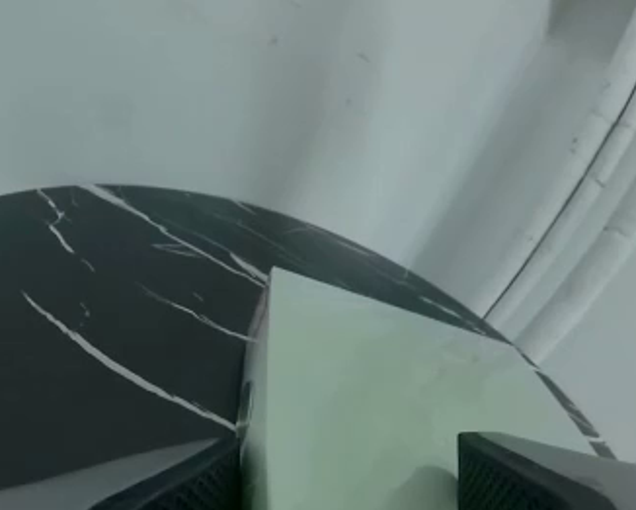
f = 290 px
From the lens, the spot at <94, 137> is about 0.281 meters away.
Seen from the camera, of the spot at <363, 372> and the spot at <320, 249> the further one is the spot at <320, 249>.
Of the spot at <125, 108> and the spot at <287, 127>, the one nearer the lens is the spot at <125, 108>.
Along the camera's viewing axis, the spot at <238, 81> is 0.350 meters out.
